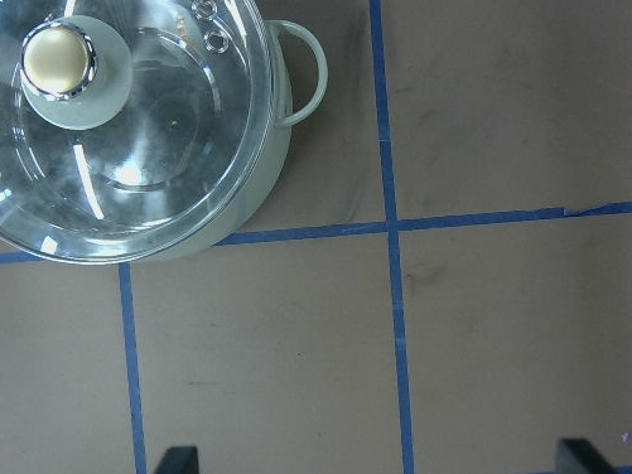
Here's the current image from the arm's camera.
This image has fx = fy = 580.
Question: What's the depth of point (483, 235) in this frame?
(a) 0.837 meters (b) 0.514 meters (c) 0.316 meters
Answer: (b) 0.514 meters

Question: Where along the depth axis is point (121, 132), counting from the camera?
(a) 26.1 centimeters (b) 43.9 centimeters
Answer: (b) 43.9 centimeters

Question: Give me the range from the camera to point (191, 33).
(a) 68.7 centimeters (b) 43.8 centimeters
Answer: (b) 43.8 centimeters

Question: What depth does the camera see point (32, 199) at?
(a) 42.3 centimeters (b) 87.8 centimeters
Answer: (a) 42.3 centimeters

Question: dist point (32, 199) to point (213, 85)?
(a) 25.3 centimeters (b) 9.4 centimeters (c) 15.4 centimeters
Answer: (c) 15.4 centimeters

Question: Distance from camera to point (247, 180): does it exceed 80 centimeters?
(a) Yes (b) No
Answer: (b) No

